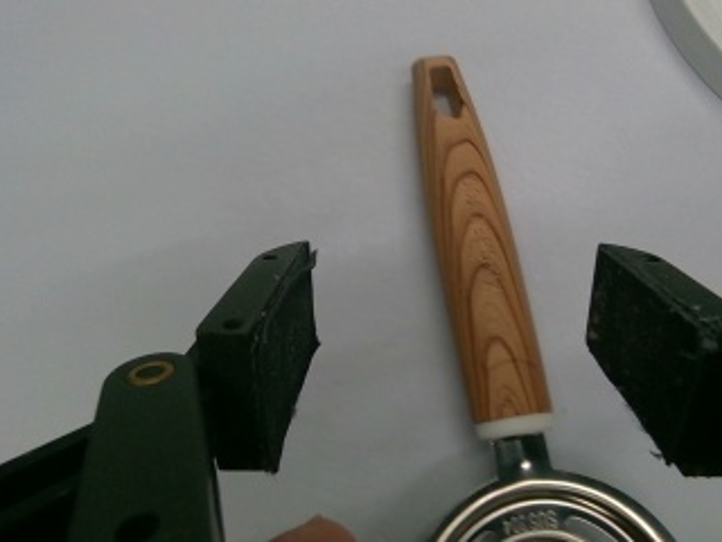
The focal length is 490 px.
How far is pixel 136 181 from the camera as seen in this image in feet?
0.554

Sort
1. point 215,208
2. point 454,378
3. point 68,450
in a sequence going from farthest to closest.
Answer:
point 215,208
point 454,378
point 68,450

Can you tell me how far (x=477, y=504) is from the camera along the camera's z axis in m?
0.120

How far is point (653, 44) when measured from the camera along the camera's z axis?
0.176m

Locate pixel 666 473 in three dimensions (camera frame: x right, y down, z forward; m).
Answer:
(0.088, 0.058, 0.132)

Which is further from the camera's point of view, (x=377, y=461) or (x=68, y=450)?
(x=377, y=461)

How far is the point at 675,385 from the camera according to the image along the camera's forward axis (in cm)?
7.0

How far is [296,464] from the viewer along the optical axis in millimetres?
138

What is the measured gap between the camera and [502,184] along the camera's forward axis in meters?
0.162

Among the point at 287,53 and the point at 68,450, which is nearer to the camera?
the point at 68,450

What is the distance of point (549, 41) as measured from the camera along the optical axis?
0.178m

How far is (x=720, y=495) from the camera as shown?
0.130m

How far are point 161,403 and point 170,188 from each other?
0.386ft

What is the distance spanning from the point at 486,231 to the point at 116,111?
0.135m

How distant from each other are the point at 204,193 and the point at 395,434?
9.8 centimetres

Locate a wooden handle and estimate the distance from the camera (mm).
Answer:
(483, 281), 131 mm

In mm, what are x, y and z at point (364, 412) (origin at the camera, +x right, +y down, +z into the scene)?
(1, 40, 141)

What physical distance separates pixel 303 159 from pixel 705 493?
15.9 cm
